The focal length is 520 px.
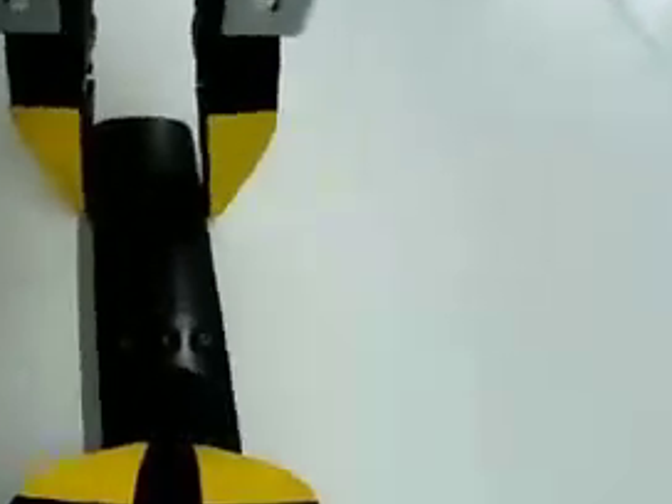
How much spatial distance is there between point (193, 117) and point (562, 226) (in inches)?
7.08

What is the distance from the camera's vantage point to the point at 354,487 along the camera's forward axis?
15.3 cm

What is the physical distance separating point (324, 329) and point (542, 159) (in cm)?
15.9

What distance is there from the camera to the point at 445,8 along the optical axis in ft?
1.007

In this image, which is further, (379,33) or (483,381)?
(379,33)

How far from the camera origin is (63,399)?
134 millimetres

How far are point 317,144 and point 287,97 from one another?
0.091 feet

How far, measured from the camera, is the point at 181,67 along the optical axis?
0.211m

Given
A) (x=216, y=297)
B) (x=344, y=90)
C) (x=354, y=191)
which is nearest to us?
(x=216, y=297)

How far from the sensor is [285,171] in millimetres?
200

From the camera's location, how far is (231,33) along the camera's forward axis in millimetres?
122

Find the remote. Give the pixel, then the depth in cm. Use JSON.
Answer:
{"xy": [159, 302], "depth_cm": 14.3}

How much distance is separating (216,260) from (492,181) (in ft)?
0.448

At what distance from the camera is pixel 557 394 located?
195mm

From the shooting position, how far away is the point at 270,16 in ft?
0.402

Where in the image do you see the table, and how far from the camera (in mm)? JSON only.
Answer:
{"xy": [557, 253], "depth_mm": 230}

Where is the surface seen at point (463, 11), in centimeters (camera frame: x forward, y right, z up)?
(31.3, 9.3, 15.1)

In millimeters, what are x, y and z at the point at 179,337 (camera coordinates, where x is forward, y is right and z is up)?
(140, -43, -24)
